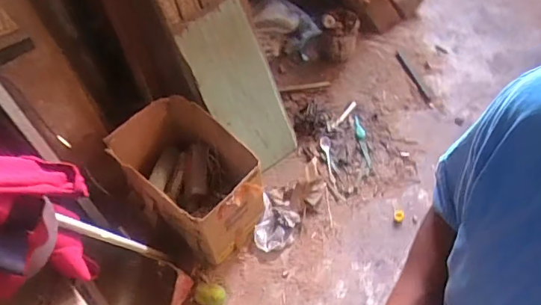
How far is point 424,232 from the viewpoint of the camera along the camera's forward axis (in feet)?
1.58

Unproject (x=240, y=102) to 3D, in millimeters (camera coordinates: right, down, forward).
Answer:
(-105, -172, 1608)

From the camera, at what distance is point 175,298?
1.40 meters

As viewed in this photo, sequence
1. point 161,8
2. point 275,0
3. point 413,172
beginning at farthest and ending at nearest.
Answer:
point 275,0 > point 413,172 > point 161,8

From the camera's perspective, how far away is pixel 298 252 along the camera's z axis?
5.141 ft

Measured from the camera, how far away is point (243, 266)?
155.5 cm

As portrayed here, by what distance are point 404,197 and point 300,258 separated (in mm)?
445

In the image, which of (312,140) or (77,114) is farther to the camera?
(312,140)

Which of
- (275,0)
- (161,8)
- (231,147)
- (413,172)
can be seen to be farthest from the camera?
(275,0)

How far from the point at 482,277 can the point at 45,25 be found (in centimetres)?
157.8

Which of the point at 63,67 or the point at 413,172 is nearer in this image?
the point at 63,67

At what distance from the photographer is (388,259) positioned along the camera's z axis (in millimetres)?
1553

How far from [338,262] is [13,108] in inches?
44.09

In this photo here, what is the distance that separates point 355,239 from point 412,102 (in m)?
0.69

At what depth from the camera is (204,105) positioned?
153.4cm

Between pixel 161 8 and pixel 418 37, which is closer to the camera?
pixel 161 8

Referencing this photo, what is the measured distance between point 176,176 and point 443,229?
1244 millimetres

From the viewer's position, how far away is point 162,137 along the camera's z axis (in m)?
1.52

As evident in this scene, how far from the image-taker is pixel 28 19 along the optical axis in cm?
144.9

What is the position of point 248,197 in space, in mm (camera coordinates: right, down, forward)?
(-64, 132, 1354)

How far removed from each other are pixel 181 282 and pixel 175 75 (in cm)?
69.3

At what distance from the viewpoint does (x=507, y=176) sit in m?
0.27

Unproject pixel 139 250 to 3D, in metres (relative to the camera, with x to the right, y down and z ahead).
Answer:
(-0.349, 0.260, 1.234)
